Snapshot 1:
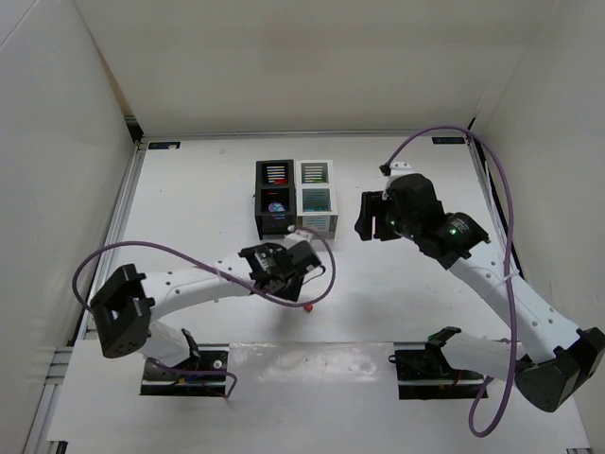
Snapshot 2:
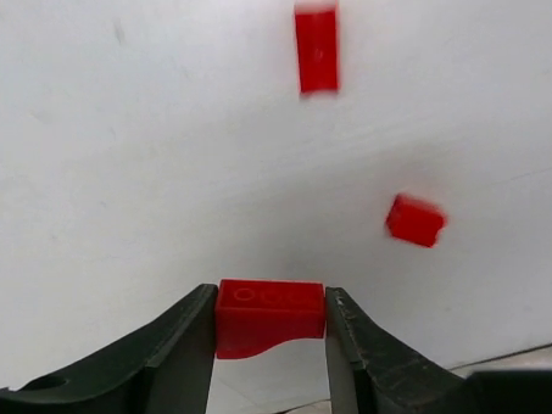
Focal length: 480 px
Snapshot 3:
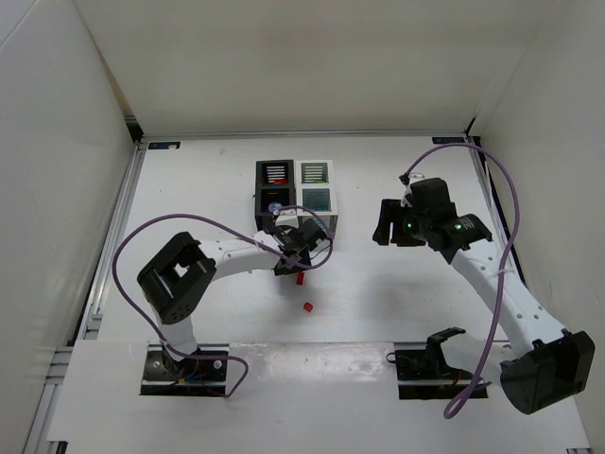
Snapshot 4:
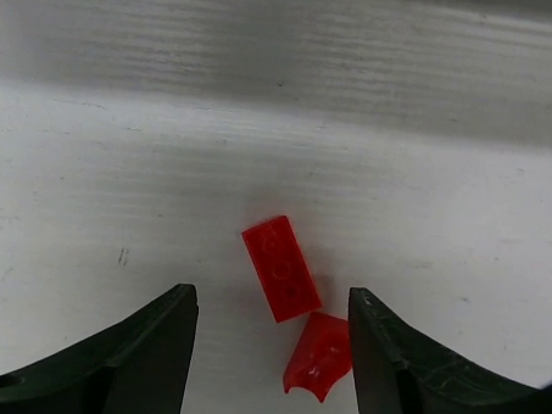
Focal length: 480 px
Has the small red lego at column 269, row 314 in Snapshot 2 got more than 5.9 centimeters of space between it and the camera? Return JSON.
{"estimate": true}
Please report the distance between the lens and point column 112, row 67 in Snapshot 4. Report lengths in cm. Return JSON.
{"estimate_cm": 14.8}
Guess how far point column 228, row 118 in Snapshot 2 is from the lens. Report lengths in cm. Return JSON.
{"estimate_cm": 20.5}
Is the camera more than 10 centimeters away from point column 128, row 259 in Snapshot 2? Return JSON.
{"estimate": true}
